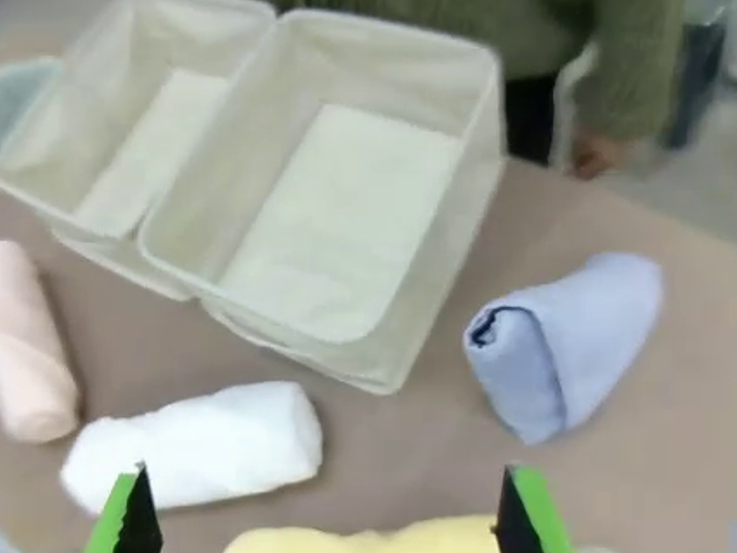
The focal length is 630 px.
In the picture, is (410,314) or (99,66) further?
(99,66)

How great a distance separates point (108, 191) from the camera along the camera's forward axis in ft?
2.244

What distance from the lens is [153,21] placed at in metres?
0.666

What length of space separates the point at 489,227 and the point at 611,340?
0.595 ft

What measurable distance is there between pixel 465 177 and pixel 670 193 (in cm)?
132.2

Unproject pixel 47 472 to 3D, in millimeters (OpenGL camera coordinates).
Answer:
(-328, -200, -565)

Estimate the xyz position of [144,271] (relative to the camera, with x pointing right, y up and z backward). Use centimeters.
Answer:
(-22.0, 0.7, -59.3)

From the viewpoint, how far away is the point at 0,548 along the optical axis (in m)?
0.685

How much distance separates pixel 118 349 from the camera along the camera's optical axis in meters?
0.607

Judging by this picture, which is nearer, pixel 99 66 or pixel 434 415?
pixel 434 415

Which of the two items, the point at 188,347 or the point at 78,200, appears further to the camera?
the point at 78,200

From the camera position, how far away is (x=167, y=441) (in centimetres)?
48.2

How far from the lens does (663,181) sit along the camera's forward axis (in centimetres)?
159.4

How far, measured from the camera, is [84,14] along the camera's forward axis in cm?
221.1

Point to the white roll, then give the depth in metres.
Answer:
(195,444), 0.477 metres

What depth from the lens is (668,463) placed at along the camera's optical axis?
1.568 feet

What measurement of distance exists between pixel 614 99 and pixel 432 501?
1.348 ft

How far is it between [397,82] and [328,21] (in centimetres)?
9.0
